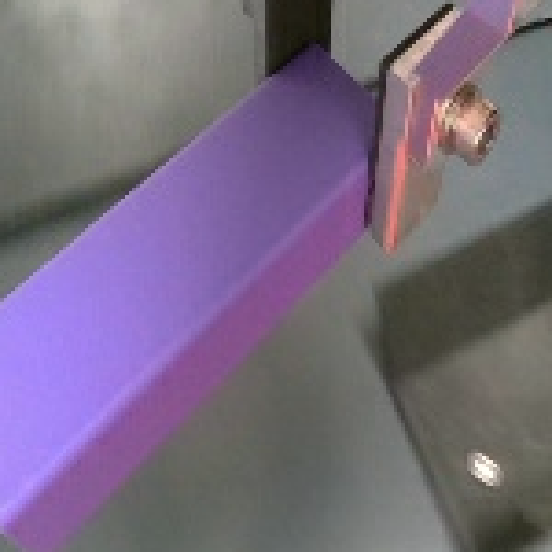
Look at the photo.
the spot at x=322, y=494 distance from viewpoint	0.269 m
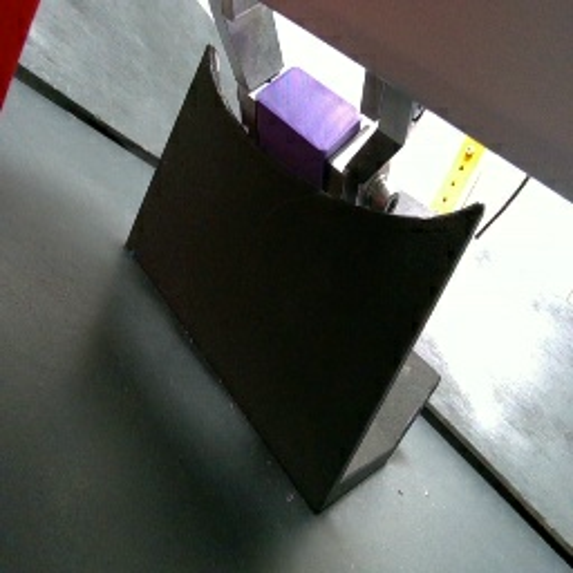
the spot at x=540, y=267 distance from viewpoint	0.455 m
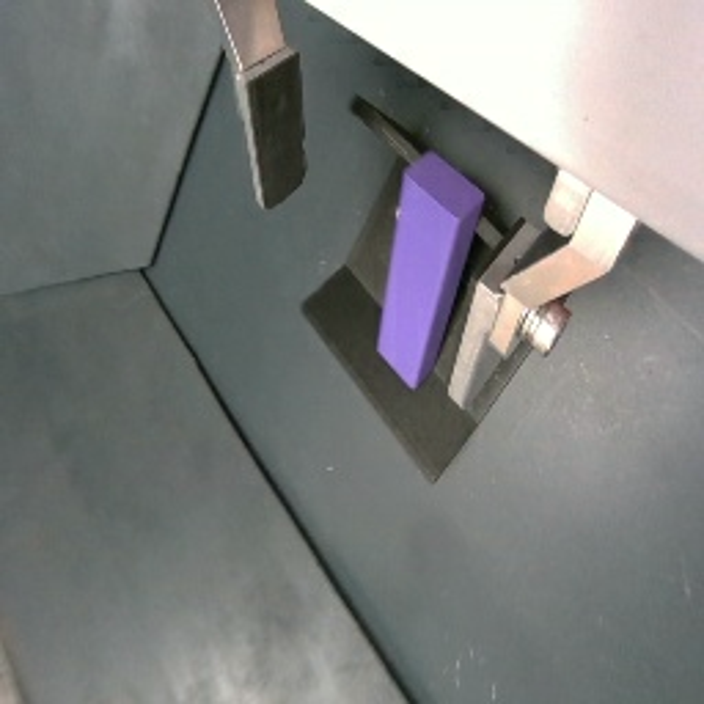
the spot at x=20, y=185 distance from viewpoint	0.373 m
